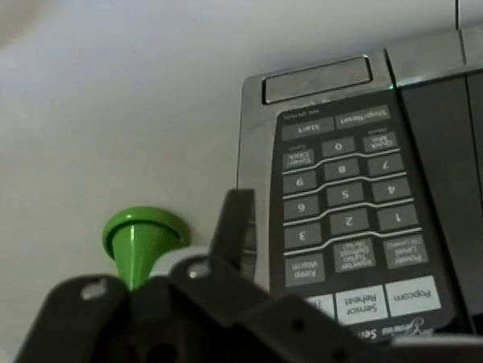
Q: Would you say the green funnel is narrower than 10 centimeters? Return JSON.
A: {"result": true}
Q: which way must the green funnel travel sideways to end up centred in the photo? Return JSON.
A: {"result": "right"}
